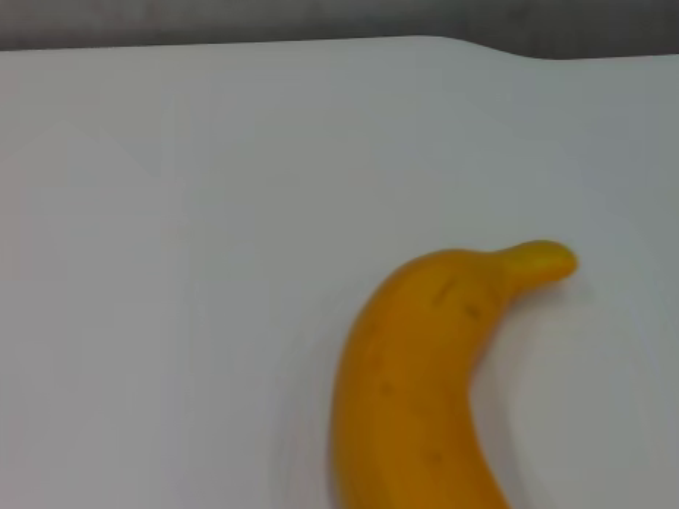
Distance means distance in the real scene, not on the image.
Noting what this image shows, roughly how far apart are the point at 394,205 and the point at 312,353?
7.3 cm

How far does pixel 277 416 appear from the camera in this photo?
0.868 ft

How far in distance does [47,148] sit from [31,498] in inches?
5.80

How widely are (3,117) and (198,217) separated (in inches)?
3.80

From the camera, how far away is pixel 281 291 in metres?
0.297

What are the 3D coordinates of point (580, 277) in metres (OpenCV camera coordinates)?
(0.082, 0.008, 0.304)

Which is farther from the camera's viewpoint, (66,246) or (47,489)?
(66,246)

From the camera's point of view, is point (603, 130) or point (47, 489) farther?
point (603, 130)

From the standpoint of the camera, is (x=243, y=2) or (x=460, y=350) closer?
(x=460, y=350)

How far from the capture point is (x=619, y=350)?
284mm

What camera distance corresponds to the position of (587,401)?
0.271 m

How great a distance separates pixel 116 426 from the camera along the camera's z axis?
26.1 centimetres

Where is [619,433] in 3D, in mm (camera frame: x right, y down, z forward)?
(82, 53, 264)

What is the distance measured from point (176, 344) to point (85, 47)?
0.591 feet

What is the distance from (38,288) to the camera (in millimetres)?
296

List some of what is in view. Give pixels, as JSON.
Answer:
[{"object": "banana", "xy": [423, 448]}]

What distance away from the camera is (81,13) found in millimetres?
386

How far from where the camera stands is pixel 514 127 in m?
0.355
